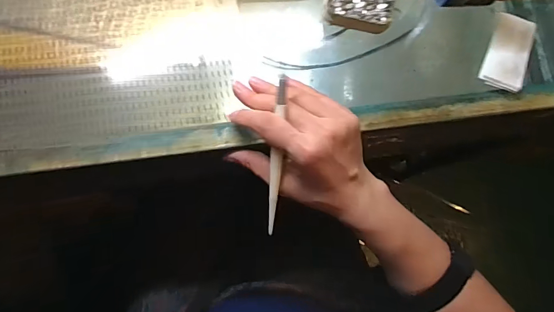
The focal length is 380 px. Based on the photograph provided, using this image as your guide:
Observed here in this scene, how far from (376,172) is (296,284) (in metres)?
0.714

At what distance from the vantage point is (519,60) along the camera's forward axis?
33.8 cm

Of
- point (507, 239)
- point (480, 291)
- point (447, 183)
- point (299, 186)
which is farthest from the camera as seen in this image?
point (447, 183)

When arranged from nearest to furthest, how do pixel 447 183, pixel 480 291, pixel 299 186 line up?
pixel 299 186, pixel 480 291, pixel 447 183

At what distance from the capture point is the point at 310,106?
0.303 metres

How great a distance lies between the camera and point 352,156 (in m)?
0.312

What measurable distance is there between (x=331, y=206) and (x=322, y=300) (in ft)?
0.576

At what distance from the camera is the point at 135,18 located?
1.125 ft

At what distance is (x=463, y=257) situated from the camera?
1.155 ft

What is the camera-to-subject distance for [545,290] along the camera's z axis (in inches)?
37.03

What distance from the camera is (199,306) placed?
463 mm

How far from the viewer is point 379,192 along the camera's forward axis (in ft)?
1.063

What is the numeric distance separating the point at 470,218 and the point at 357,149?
94.0 cm

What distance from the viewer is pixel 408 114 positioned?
34.1 cm

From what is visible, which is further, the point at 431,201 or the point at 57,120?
the point at 431,201

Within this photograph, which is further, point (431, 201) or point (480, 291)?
point (431, 201)

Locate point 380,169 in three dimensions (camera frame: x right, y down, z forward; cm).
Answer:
(30.4, 3.8, 110.1)

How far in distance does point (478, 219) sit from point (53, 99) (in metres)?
1.097

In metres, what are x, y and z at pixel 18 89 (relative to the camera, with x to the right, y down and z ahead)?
(-0.229, -0.059, 0.332)

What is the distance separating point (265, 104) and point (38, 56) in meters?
0.212

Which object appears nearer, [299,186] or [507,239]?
[299,186]

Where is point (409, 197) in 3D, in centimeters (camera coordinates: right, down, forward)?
(42.8, 13.5, 121.1)

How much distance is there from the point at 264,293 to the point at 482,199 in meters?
0.831
